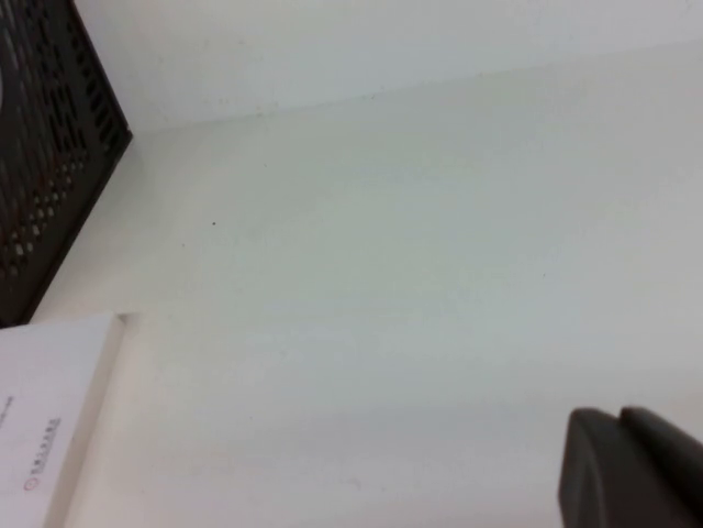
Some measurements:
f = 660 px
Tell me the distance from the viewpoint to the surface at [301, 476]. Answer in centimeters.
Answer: 29.9 centimeters
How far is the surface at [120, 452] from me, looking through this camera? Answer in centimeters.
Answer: 32.7 centimeters
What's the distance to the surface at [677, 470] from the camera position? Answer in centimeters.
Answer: 9.2 centimeters
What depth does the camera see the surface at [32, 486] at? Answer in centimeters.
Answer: 31.1 centimeters
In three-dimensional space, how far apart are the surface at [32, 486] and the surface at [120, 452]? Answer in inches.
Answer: 1.6 inches
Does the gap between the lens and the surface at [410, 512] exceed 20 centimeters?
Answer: yes
